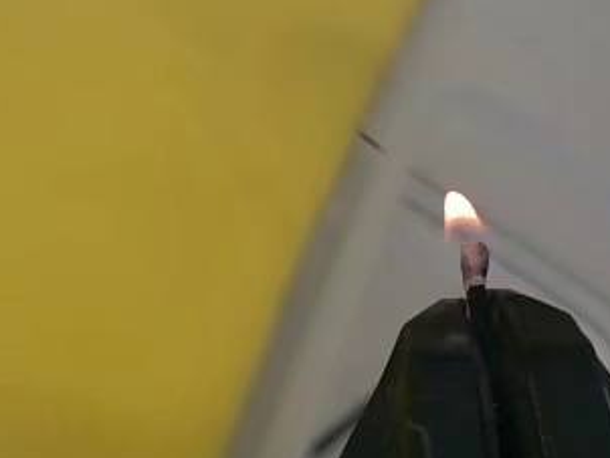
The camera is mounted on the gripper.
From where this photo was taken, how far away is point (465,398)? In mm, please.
That's 69 mm.
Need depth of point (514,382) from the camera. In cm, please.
7.0 cm or so.
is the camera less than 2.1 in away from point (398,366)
no
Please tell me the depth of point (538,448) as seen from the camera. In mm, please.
Looks like 63 mm.
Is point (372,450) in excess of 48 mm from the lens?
yes
